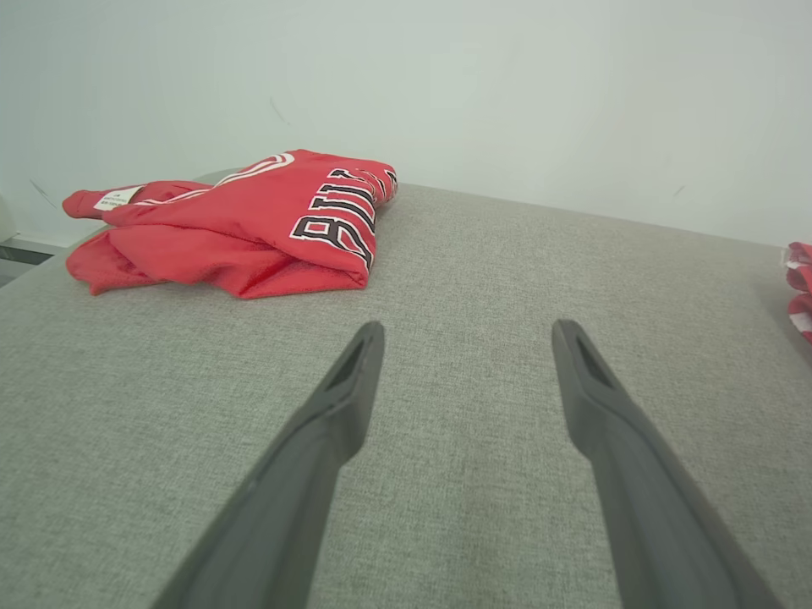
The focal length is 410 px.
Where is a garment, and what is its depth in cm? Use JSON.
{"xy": [265, 233], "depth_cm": 25.9}
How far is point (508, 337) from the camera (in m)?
0.24
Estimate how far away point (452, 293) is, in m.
0.27
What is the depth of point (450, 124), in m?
0.56
